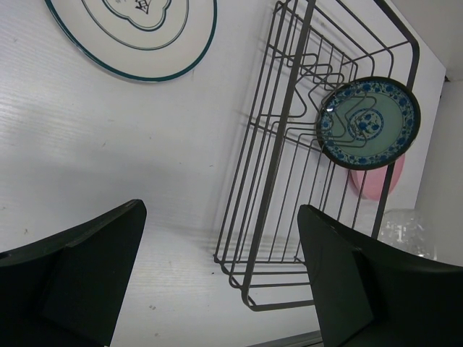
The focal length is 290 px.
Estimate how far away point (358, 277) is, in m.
0.079
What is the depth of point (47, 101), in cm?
26.4
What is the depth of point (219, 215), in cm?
39.7
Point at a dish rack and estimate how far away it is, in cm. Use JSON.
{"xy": [327, 43], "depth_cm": 47.7}
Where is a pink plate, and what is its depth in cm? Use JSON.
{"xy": [375, 177], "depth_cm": 60.8}
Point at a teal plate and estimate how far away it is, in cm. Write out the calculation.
Location: (369, 122)
Edges: (336, 91), (400, 155)
Size in pixels = sqrt((400 - 336)^2 + (155 - 91)^2) = 91 px
Actual size: about 14.5 cm
Distance from the camera = focal length * actual size / size in pixels = 290 * 14.5 / 91 = 46.2 cm
